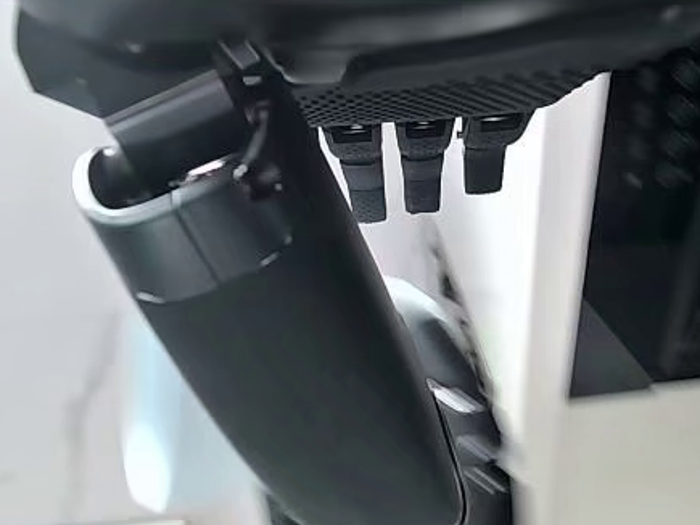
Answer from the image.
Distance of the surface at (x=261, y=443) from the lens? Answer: 0.075 metres.
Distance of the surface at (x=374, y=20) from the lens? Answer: 0.049 metres.
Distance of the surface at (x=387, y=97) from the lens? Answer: 0.086 metres.
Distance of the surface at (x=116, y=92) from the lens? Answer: 0.055 metres.
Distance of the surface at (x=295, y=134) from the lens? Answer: 0.062 metres.
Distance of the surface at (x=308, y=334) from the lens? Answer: 0.066 metres.
